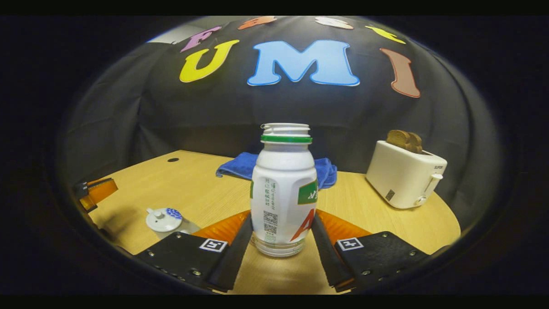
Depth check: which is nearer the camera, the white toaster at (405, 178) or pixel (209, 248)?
pixel (209, 248)
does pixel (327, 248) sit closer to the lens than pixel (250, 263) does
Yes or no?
yes
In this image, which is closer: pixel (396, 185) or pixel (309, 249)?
pixel (309, 249)
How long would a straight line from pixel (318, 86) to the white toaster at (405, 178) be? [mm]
376
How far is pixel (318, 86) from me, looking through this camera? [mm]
414
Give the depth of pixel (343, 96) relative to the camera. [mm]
405
